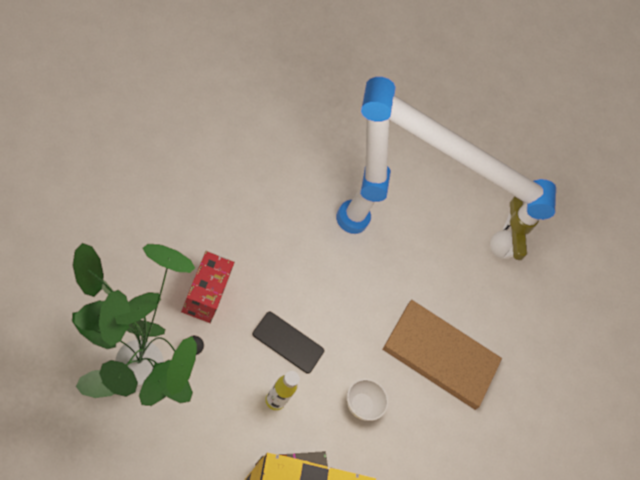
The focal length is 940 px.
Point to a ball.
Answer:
[501, 243]

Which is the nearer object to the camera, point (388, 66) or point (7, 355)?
point (7, 355)

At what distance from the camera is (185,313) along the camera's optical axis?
79.39 inches

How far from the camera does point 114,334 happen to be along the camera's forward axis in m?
1.63

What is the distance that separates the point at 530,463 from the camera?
2.09m

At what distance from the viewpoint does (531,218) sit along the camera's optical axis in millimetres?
2095

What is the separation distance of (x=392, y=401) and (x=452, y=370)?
0.525 ft

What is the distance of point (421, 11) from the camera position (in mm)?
2670

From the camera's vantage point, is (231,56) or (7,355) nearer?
(7,355)

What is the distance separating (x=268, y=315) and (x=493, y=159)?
59.2 cm

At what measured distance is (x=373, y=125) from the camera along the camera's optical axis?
6.268 feet

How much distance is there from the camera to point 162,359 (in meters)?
1.87

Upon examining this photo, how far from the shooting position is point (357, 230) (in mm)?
2223

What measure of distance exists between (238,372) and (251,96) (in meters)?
0.73

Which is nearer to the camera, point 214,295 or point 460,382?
point 214,295

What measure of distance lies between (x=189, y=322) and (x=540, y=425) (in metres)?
0.83

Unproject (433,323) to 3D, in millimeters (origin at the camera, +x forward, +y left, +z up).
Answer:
(2158, -261, -192)

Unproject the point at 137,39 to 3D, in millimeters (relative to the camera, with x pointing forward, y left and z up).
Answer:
(2334, 454, 499)
